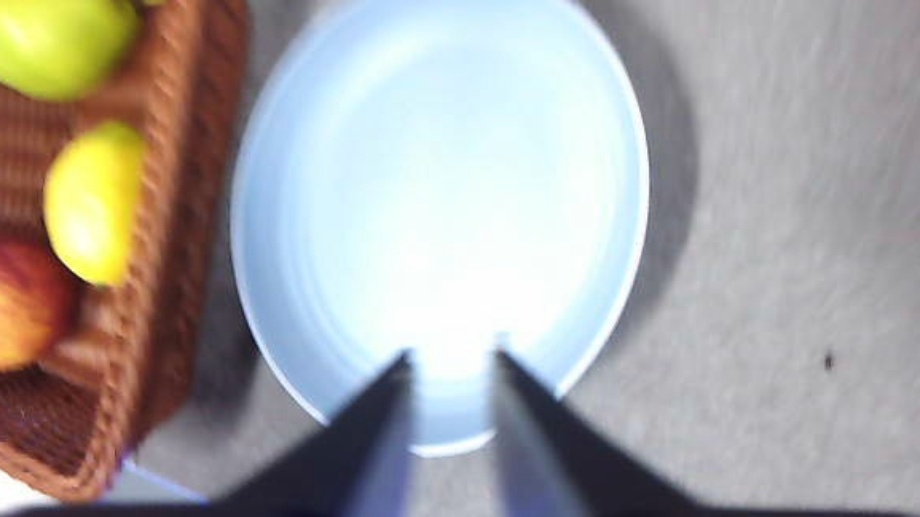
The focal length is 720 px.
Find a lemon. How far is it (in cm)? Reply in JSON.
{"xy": [90, 201], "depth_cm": 34.5}
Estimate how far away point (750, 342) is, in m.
0.243
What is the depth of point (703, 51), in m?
0.262
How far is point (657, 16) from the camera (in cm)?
27.3
